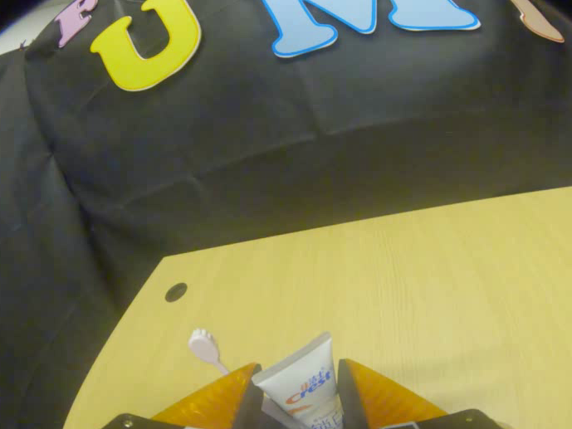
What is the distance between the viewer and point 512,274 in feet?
0.757

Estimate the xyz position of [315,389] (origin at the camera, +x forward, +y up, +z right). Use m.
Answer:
(0.096, -0.089, 0.013)

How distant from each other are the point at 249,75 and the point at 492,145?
439 millimetres

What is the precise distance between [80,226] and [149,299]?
1.768ft

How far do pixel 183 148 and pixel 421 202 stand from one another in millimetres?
483

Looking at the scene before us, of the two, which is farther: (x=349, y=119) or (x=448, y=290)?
(x=349, y=119)

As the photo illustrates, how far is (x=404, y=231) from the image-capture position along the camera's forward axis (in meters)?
0.391

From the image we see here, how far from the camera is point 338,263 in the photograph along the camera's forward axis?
1.217ft

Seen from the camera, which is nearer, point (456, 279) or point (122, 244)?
point (456, 279)

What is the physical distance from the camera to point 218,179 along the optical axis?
53.6 cm

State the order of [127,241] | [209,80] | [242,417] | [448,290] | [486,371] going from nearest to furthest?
[242,417]
[486,371]
[448,290]
[209,80]
[127,241]

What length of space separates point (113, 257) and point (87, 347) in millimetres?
376

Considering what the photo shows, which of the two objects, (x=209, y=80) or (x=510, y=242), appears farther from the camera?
(x=209, y=80)

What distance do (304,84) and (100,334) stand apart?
98.5 centimetres

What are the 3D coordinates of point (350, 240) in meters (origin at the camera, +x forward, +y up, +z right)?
(0.418, -0.046, 0.104)

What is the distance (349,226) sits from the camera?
0.458m

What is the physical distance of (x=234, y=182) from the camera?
20.86 inches

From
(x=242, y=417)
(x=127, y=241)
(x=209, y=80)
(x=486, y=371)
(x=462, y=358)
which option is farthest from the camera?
(x=127, y=241)

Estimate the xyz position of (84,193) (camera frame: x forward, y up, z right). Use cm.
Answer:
(68.0, 10.5, -64.7)

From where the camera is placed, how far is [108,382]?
29.4cm

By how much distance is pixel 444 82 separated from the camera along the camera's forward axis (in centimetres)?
32.0

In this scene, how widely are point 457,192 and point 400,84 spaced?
9.17 inches

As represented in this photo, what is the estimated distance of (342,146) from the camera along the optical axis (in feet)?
1.421
